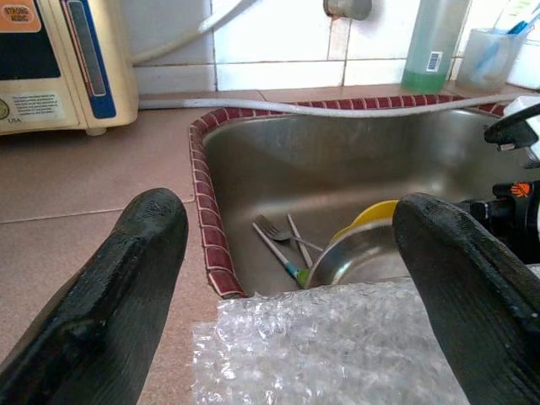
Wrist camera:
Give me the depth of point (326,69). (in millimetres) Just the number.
495
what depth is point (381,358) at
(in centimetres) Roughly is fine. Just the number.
12
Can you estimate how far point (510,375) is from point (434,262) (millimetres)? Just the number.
27
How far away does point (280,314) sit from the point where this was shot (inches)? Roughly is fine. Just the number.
5
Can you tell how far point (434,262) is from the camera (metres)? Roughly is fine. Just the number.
0.08
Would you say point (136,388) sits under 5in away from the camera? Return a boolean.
true
